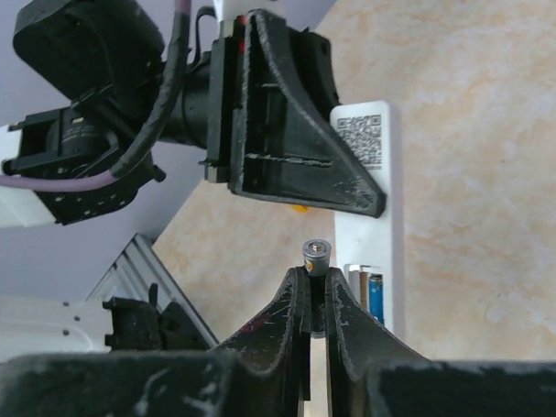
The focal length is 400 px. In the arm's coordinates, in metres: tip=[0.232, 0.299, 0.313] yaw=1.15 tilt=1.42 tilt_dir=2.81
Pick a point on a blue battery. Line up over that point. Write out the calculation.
Blue battery: at (376, 279)
Spot straight below the gripper: (318, 277)
Offset right in the image ≈ -0.004 m
Offset up in the image ≈ 0.026 m
Image right, in the arm's axes = (cos(yaw), sin(yaw)) = (cos(1.15), sin(1.15)) = (0.408, 0.913)
Image up, in the arm's axes = (-sin(yaw), cos(yaw)) = (-0.913, 0.408)
Move = offset right * image right + offset up * image up = -0.004 * (0.408, 0.913) + 0.026 * (-0.913, 0.408) = (-0.025, 0.007) m
Goal = tip + move = (0.232, 0.299) + (-0.025, 0.007) = (0.207, 0.306) m
Distance to move = sqrt((-0.025)^2 + 0.007^2) = 0.026 m
Lined up to begin with (within 0.02 m)? 0.026 >= 0.02, so no
